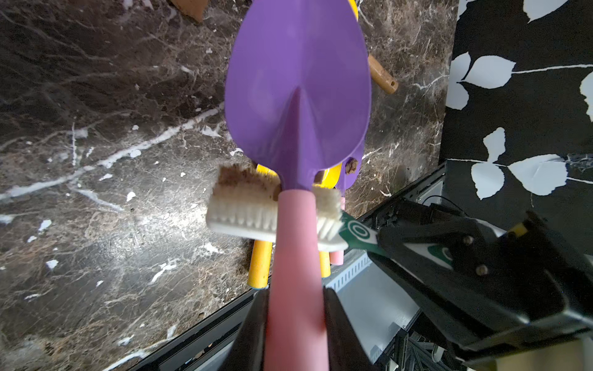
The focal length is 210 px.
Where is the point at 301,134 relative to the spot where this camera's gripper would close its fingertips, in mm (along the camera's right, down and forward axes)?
(5, -70, 3)

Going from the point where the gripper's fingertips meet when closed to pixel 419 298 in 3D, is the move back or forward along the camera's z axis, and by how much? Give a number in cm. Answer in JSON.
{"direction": "forward", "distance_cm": 4.7}

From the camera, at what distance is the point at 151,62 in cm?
17.6

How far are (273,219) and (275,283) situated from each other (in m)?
0.041

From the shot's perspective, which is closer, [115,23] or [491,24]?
[115,23]

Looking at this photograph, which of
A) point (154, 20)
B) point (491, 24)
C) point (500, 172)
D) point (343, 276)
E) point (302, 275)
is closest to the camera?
point (302, 275)

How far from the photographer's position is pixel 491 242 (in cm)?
14.3

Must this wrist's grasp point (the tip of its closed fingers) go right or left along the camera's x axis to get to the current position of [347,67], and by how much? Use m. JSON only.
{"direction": "right", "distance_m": 0.026}

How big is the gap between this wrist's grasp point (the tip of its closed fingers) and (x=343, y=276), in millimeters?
374

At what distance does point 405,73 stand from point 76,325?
0.584 m

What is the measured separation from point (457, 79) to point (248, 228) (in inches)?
29.57

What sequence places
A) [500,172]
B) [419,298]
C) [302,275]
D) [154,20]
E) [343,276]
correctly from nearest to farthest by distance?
[302,275]
[419,298]
[154,20]
[343,276]
[500,172]

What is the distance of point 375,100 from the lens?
0.377 meters

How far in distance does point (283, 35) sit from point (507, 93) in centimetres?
71.7

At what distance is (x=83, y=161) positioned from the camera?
0.163 m

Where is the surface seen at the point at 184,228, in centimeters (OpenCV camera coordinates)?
(-11.3, 4.8, 21.9)

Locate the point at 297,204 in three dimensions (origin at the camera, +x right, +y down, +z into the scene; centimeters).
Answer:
(0.3, 1.0, 8.8)

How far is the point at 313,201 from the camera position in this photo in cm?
9.2

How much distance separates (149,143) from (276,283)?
17.6cm

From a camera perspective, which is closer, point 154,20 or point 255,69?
point 255,69

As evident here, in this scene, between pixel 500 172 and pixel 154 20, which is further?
pixel 500 172

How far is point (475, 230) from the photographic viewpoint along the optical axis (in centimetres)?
14.9

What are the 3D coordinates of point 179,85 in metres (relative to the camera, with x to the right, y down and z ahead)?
(-0.103, -0.081, 0.191)

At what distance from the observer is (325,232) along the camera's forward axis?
12.3 centimetres

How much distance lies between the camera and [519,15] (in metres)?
0.478

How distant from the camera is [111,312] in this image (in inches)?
7.65

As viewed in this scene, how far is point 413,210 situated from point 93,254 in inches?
20.94
